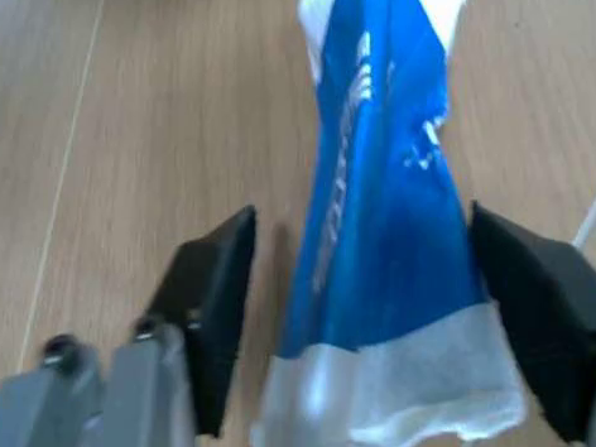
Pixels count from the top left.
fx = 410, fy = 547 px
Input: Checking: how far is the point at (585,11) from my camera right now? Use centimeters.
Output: 17.6cm.
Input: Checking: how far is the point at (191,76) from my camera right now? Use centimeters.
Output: 20.7cm.
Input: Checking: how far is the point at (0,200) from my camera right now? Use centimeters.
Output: 20.2cm.
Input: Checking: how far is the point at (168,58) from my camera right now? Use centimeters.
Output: 21.4cm.
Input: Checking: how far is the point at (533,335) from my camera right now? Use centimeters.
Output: 9.6cm.
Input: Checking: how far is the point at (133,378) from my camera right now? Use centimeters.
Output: 7.4cm.
